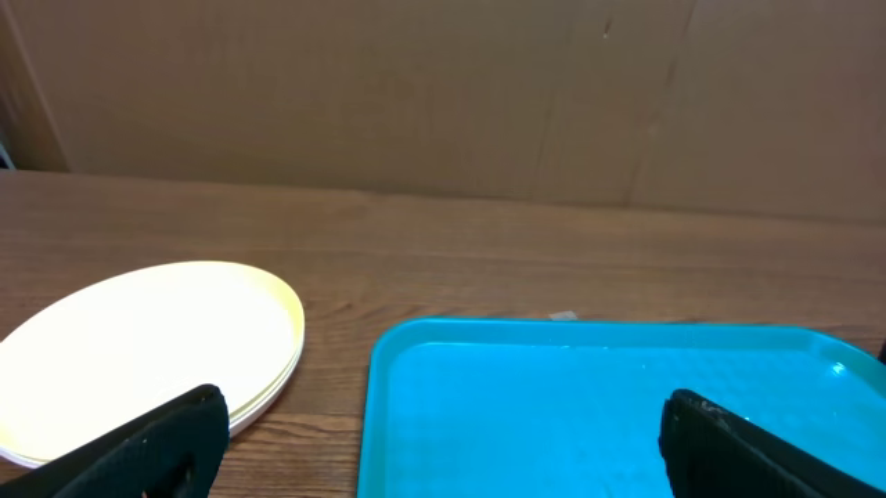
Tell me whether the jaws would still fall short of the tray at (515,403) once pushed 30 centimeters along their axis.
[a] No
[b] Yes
[a] No

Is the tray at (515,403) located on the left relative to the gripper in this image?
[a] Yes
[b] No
[b] No

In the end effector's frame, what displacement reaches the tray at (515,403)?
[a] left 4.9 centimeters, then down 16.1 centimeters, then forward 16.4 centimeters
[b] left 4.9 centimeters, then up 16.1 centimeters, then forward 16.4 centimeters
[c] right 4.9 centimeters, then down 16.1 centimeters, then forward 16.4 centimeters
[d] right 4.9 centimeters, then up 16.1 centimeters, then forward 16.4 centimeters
[c] right 4.9 centimeters, then down 16.1 centimeters, then forward 16.4 centimeters

